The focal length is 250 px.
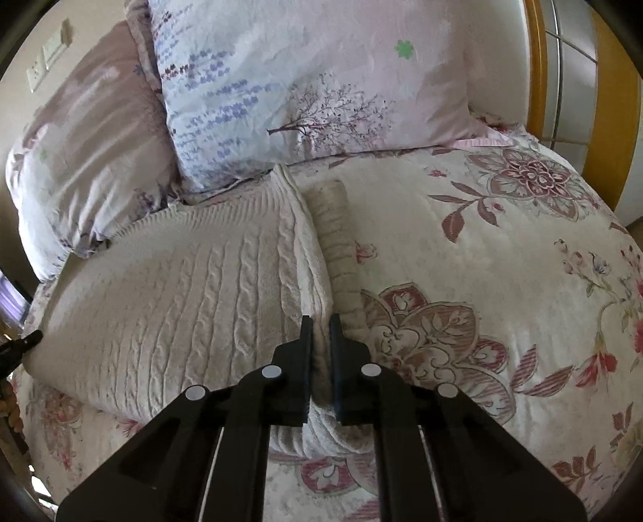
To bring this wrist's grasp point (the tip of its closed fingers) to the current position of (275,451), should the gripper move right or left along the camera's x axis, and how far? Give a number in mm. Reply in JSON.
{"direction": "left", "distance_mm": 25}

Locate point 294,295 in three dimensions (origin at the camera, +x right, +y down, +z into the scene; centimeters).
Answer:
(-1.5, 2.0, 14.0)

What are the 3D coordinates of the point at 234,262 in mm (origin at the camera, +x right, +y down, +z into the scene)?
(-61, 1, 168)

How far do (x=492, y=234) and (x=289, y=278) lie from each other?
0.161 meters

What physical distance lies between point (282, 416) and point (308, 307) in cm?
6.4

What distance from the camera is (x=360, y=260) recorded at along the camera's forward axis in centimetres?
17.7

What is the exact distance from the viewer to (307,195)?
0.199 meters

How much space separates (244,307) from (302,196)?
0.337 feet

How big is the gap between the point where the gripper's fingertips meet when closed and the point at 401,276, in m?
0.066

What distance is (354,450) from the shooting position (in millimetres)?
88

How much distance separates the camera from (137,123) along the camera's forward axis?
0.746 ft

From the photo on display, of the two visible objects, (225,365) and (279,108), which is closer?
(225,365)

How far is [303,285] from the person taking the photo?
13.6 cm

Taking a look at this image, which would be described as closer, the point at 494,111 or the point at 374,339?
the point at 374,339

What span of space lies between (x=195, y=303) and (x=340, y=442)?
0.396ft

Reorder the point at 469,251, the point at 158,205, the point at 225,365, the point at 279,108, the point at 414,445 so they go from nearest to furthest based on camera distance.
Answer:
the point at 414,445 → the point at 225,365 → the point at 469,251 → the point at 279,108 → the point at 158,205

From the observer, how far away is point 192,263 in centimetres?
17.8

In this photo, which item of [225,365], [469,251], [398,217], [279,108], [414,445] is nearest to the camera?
[414,445]

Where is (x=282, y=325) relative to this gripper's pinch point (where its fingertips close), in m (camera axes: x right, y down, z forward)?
(-0.022, -0.001, 0.002)

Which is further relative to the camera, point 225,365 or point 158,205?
point 158,205

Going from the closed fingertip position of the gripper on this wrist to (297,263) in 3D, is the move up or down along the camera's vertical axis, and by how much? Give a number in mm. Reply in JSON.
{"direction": "up", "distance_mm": 35}

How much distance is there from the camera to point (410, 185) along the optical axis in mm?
227

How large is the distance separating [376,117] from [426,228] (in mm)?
142

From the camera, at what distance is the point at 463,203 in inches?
7.67

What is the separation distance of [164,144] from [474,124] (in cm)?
44.2

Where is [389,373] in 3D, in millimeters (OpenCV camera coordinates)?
(23, 38, 75)

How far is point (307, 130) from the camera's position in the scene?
0.824ft
